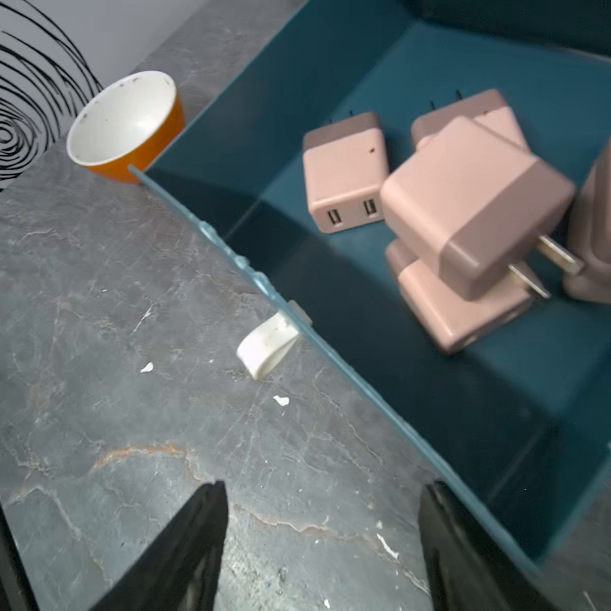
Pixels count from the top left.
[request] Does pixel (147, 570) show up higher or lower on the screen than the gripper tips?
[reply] lower
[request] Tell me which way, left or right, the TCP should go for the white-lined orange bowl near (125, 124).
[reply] left
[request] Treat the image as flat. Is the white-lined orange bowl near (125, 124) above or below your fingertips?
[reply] above
